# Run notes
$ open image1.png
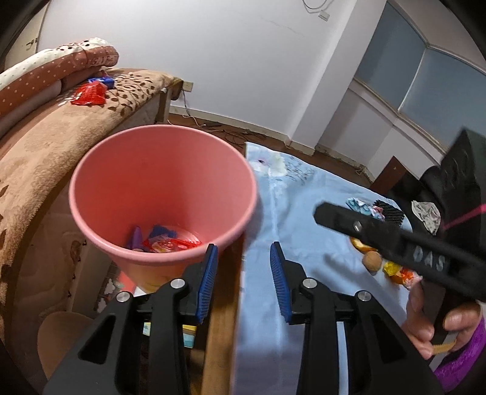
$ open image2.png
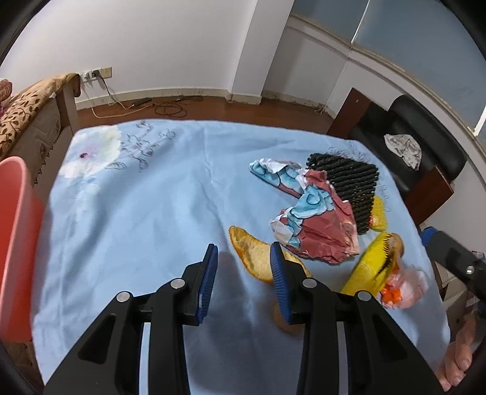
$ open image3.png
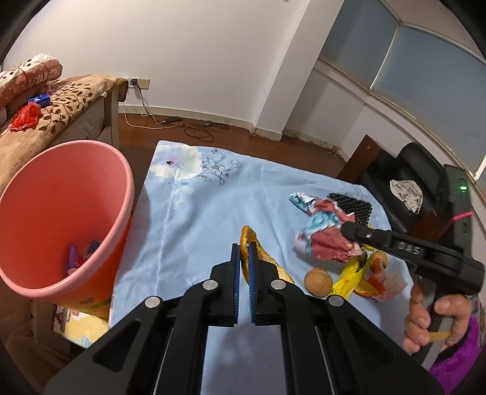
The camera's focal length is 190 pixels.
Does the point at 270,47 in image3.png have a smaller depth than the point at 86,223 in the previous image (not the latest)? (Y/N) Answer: N
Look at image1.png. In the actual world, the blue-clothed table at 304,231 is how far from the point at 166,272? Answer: 0.186 m
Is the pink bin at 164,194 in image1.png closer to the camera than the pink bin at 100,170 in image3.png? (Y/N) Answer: N
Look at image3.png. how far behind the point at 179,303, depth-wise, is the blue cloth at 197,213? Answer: 0.159 m
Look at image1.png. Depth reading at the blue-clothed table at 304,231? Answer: 0.251 m
